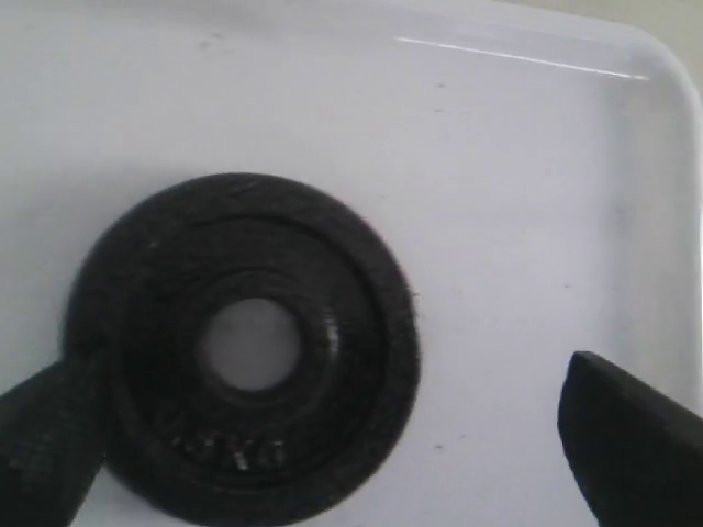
To blur out the part of the white tray near (494, 165) for privacy, which half of the image should I blur, left or right? Answer: Right
Gust hitting the black plate near (243, 351) on its centre-facing side: would it move left or right in the photo? Answer: Left
